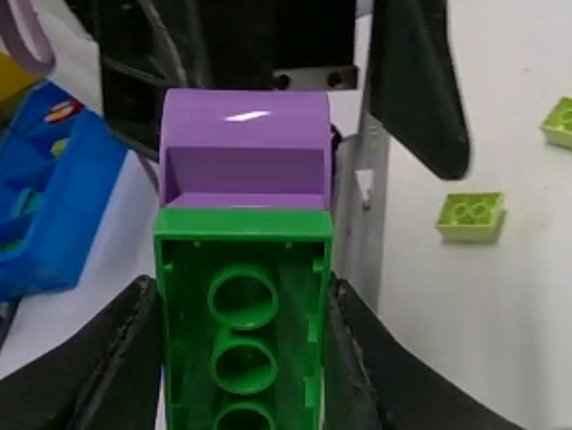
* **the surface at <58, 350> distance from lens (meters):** 0.102
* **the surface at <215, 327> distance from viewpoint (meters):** 0.145
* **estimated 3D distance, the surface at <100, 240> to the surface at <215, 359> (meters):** 0.812
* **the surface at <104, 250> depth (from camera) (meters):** 0.906
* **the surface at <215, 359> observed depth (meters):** 0.143
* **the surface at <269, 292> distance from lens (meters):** 0.143
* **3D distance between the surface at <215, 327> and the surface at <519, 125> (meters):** 0.520
